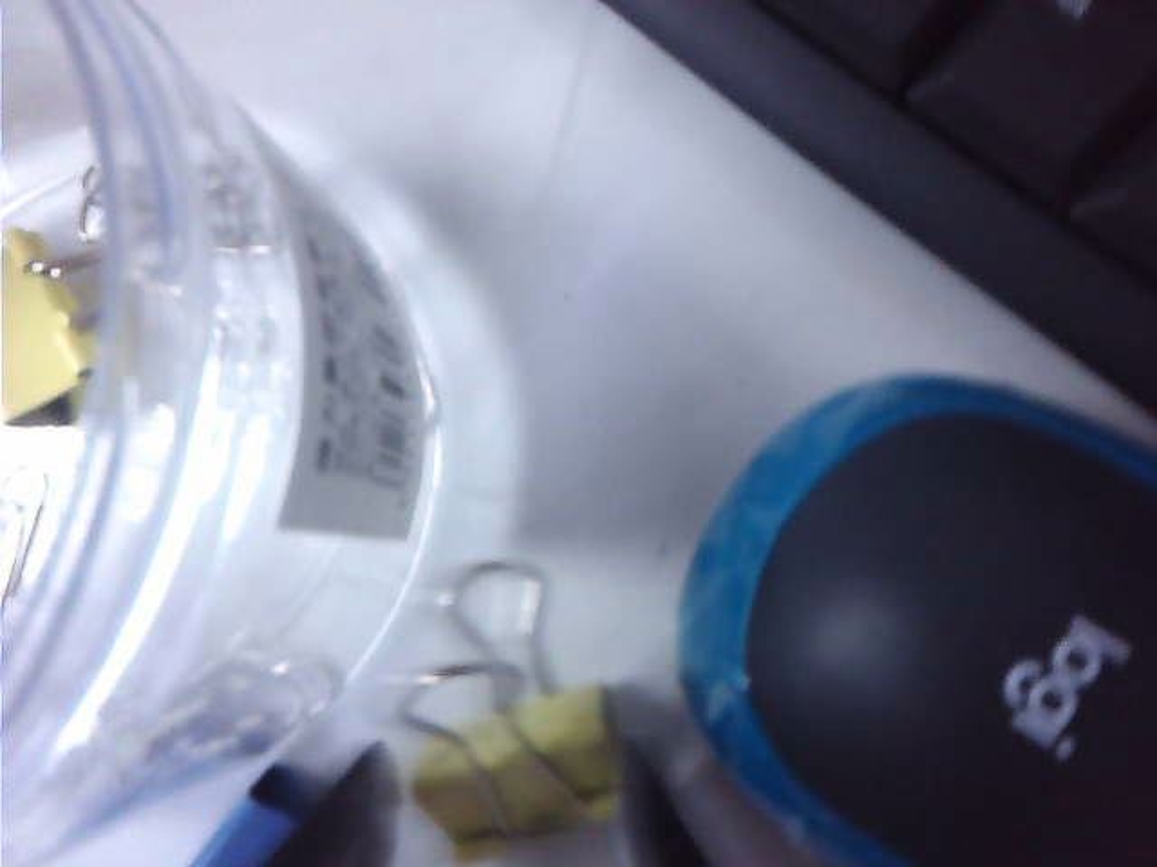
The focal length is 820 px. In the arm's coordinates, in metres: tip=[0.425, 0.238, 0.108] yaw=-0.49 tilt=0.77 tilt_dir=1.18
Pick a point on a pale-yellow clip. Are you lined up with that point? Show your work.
Pale-yellow clip: at (516, 761)
Spot straight below the gripper: (532, 733)
Error right in the picture ≈ -0.003 m
Error up in the picture ≈ -0.004 m
Picture right, in the arm's axes = (cos(yaw), sin(yaw)) = (cos(-0.49), sin(-0.49)) = (0.882, -0.471)
Picture up, in the arm's axes = (-sin(yaw), cos(yaw)) = (0.471, 0.882)
Move = error right × picture right + error up × picture up = -0.003 × (0.882, -0.471) + (-0.004) × (0.471, 0.882) = (-0.005, -0.002) m
Goal = tip + move = (0.425, 0.238) + (-0.005, -0.002) = (0.420, 0.236) m
Length of the move = √((-0.005)² + (-0.002)²) = 0.005 m
Lined up (within 0.02 m)? 0.005 < 0.02, so yes
